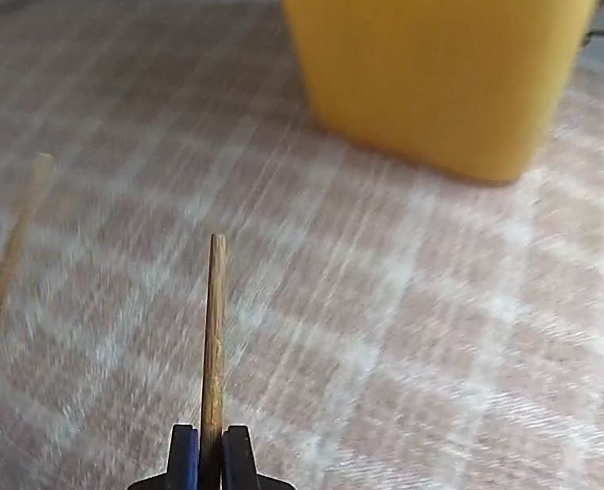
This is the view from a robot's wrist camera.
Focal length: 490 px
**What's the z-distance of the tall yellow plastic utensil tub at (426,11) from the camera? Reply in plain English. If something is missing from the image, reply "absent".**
In camera coordinates, the tall yellow plastic utensil tub at (426,11) has a depth of 15.2 cm.

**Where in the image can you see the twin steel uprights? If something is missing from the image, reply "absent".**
absent

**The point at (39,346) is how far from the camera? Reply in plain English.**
Looking through the camera, the point at (39,346) is about 19.6 cm away.

